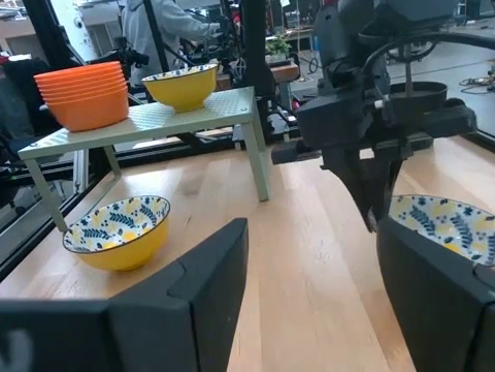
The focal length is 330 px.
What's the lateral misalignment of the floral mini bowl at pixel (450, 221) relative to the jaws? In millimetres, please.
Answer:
165 mm right
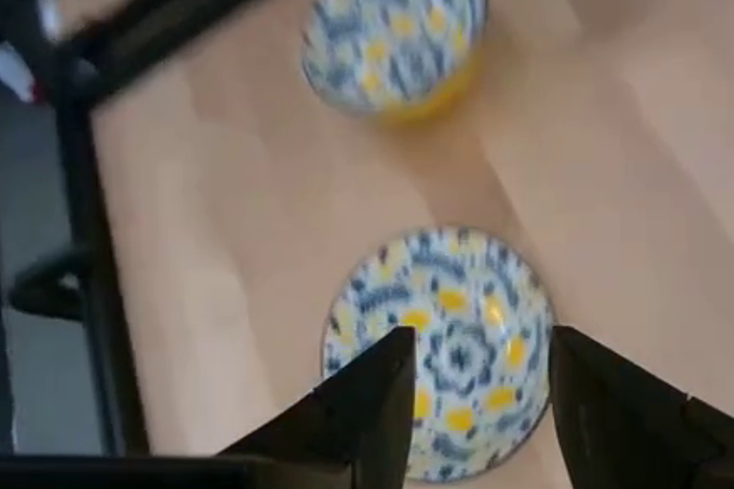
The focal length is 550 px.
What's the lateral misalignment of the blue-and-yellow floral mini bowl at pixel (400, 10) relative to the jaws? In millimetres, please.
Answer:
36 mm left
